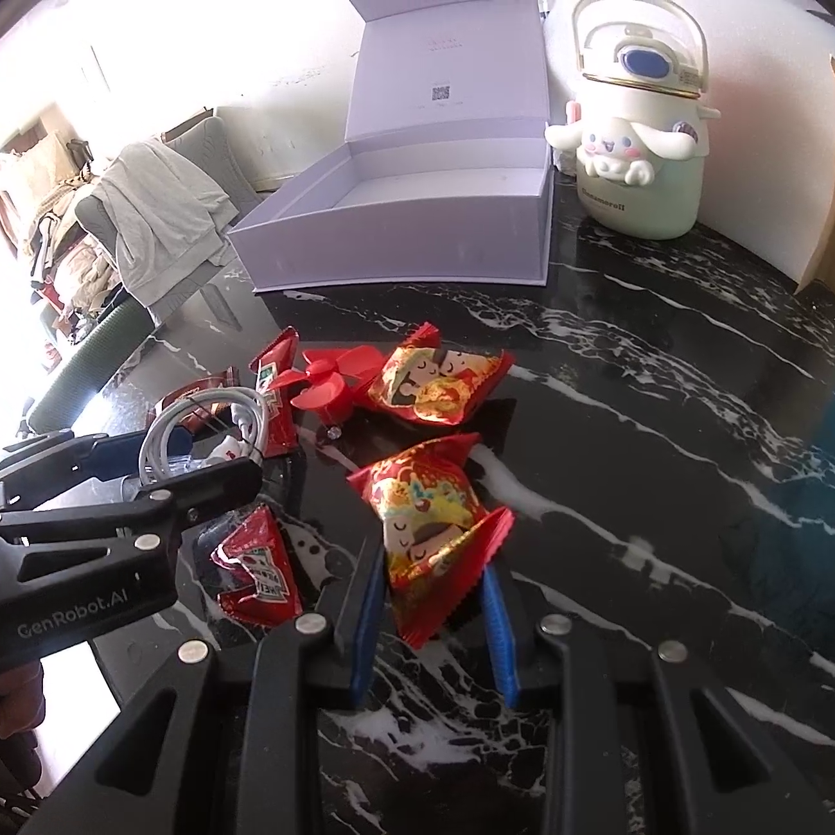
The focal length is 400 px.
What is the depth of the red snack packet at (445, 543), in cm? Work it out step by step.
Physical span ≈ 4.9 cm
Edges: (413, 446), (463, 597)
Span in the image = √((463 - 413)² + (597 - 446)²) = 159 px
Depth = focal length × physical span / span in the image = 400 × 4.9 / 159 = 12.3 cm
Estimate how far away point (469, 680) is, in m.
0.117
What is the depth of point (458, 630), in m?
0.127
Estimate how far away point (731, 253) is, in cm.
21.2
